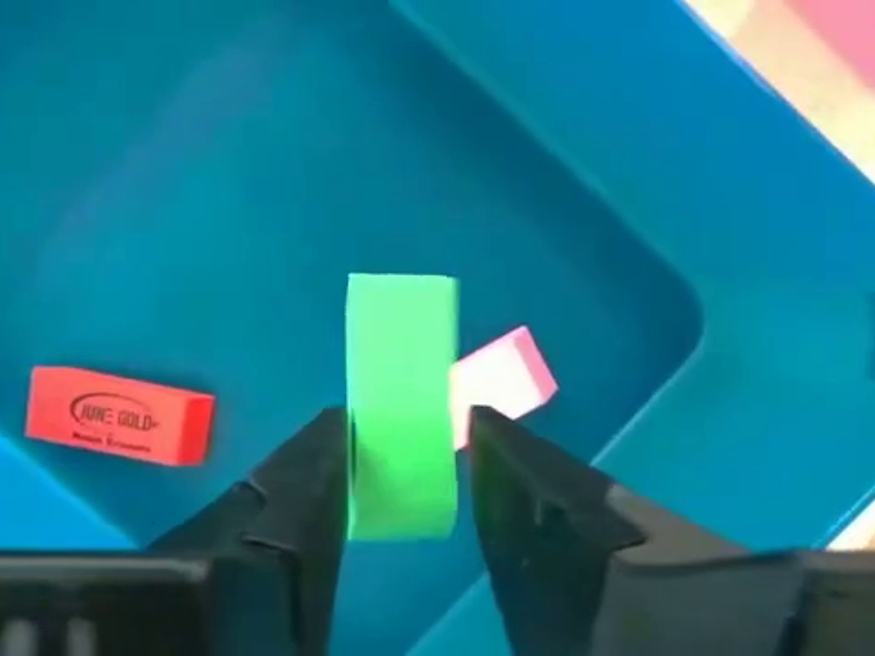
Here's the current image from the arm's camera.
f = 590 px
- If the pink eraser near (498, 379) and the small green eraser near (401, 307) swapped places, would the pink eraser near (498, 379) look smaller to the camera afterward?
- no
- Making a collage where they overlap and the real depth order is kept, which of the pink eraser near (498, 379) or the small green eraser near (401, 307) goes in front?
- the small green eraser
